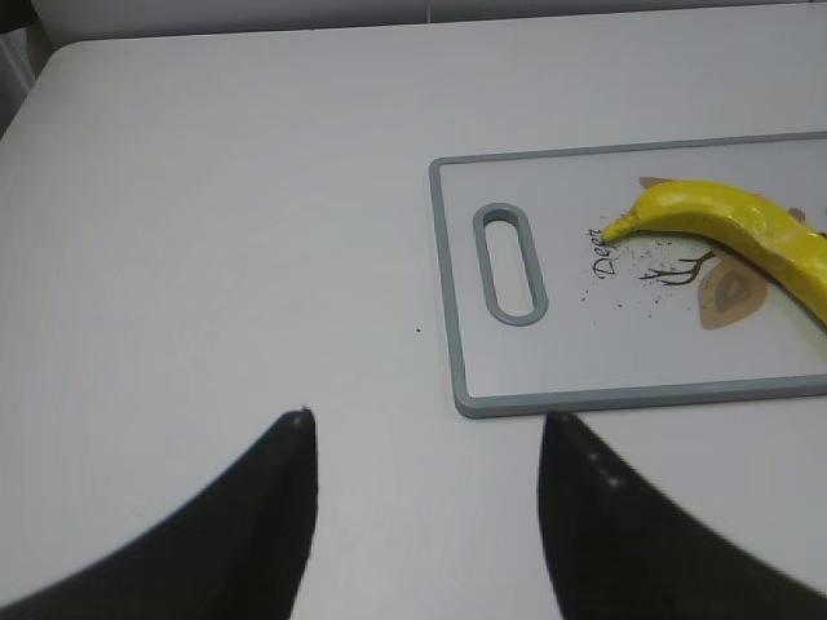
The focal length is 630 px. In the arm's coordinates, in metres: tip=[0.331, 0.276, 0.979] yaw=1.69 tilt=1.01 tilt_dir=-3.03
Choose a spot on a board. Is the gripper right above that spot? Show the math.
Board: at (648, 319)
Going straight down, the gripper lands: below the picture
Error right in the picture ≈ 0.146 m
Error up in the picture ≈ 0.186 m
Picture right, in the arm's axes = (cos(yaw), sin(yaw)) = (cos(1.69), sin(1.69)) = (-0.119, 0.993)
Picture up, in the arm's axes = (-sin(yaw), cos(yaw)) = (-0.993, -0.119)
Move = error right × picture right + error up × picture up = 0.146 × (-0.119, 0.993) + 0.186 × (-0.993, -0.119) = (-0.202, 0.123) m
New position = tip + move = (0.331, 0.276) + (-0.202, 0.123) = (0.129, 0.399) m
Distance to move = √((-0.202)² + 0.123²) = 0.237 m
Lined up (within 0.02 m)? 0.237 ≥ 0.02, so no
